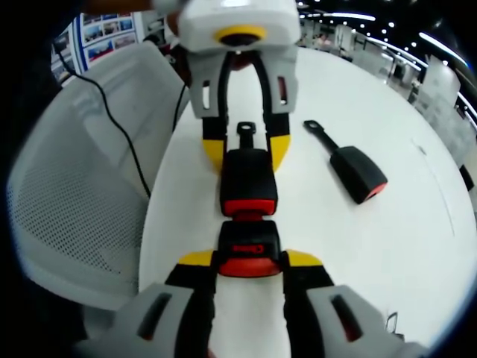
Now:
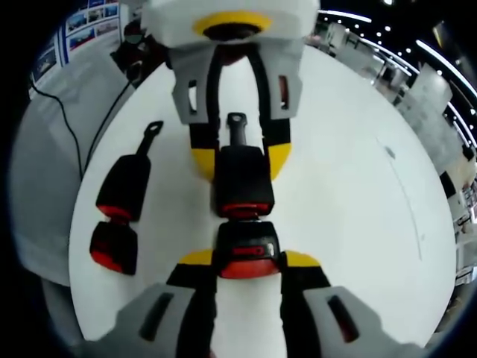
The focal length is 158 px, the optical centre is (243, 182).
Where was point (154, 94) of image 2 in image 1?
hidden
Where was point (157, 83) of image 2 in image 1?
hidden
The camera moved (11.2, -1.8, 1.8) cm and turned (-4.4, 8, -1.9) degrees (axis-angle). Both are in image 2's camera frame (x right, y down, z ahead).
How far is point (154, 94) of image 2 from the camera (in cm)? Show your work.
Match in image 1: hidden, so can't triangulate
Estimated depth ≈ 26.0 cm
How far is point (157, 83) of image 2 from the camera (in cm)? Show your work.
Match in image 1: hidden, so can't triangulate
Estimated depth ≈ 28.8 cm
